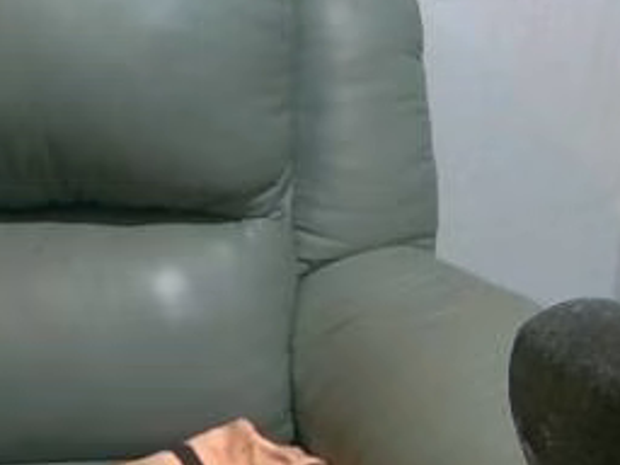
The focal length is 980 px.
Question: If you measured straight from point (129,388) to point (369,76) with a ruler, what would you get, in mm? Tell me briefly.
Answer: The actual distance between point (129,388) and point (369,76) is close to 429 mm.

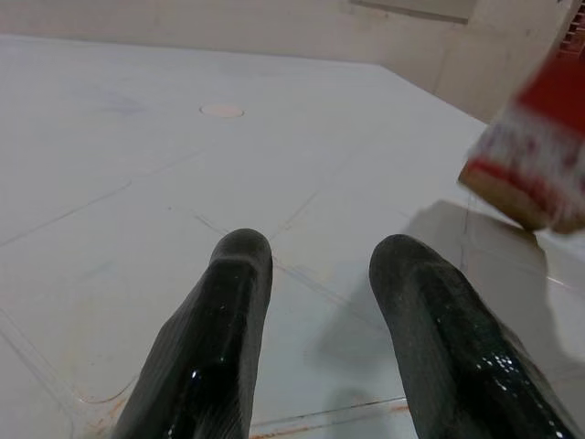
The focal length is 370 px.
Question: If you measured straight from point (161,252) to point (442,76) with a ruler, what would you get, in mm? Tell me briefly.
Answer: The actual distance between point (161,252) and point (442,76) is close to 914 mm.

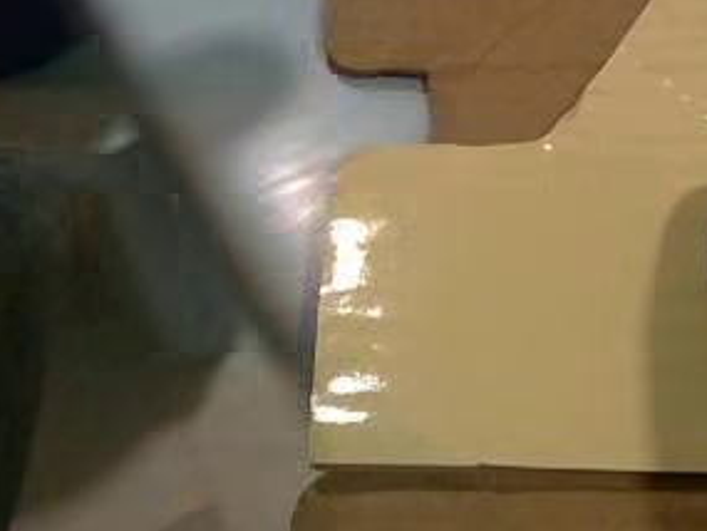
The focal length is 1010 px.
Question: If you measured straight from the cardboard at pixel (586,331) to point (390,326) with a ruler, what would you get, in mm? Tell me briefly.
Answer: The actual distance between the cardboard at pixel (586,331) and point (390,326) is close to 20 mm.

